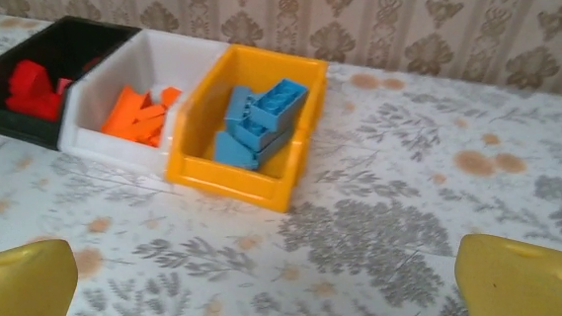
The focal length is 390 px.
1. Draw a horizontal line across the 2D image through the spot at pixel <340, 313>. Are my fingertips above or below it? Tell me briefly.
In the 2D image, the fingertips are above the spot at pixel <340, 313>.
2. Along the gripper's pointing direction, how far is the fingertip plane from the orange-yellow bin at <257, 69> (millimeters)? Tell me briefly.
366 millimetres forward.
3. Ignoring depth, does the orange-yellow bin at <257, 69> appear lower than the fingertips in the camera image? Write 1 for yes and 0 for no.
0.
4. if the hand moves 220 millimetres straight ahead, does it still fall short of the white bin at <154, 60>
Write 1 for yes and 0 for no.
1
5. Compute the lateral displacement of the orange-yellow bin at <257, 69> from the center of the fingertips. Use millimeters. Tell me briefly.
About 4 millimetres to the left.
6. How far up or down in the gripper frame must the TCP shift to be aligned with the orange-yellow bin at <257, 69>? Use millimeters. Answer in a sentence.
Move 80 millimetres down.
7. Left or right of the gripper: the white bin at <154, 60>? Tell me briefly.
Left, judging by the image.
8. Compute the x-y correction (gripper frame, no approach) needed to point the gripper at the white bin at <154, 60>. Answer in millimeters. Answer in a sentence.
Move the gripper 137 millimetres to the left and 83 millimetres down.
